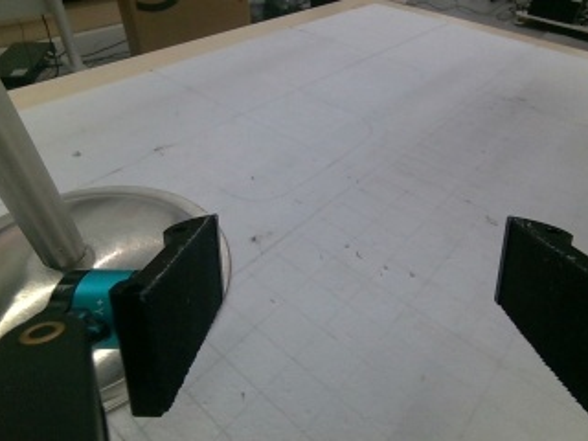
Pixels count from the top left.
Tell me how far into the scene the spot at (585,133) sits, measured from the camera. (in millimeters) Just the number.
334
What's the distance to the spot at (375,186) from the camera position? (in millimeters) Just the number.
272
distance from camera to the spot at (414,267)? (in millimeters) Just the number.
218
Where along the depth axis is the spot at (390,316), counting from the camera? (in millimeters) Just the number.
194
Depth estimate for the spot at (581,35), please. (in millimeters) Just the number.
2028
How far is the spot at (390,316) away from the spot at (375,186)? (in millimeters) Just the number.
105
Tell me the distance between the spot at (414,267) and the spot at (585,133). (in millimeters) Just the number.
246
